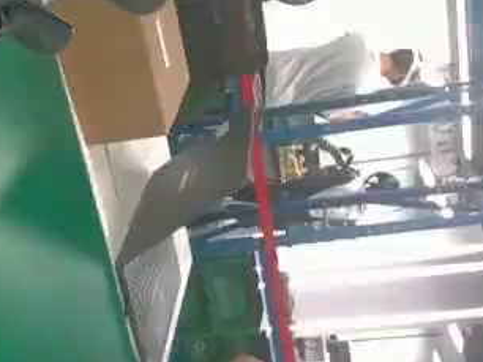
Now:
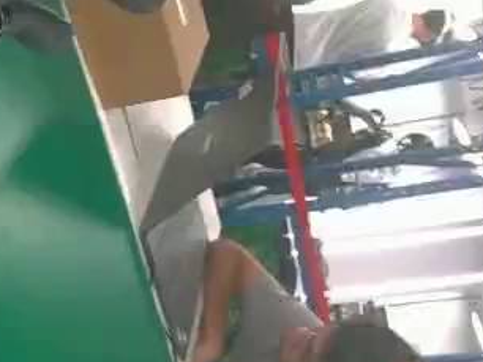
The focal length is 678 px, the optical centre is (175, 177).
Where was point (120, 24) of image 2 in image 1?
[107, 64]
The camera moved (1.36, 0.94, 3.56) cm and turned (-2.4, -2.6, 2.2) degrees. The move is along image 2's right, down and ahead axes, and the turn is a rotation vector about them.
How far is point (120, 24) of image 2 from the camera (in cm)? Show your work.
In image 1: (107, 64)
Lens distortion: small
Corrected for the turn = (107, 64) rotated by (2.4, 2.6, -2.2) degrees = (133, 37)
Parallax in x = 133 - 120 = 13 px
Pixels from centre = 133 - 175 = -42 px
Depth = (focal length * move right - pixels from centre * move ahead) / parallax = (678 * 1.36 - (-42) * 3.56) / 13 = (922.08 - (-149.52)) / 13 = 1071.6 / 13 = 82.4 cm
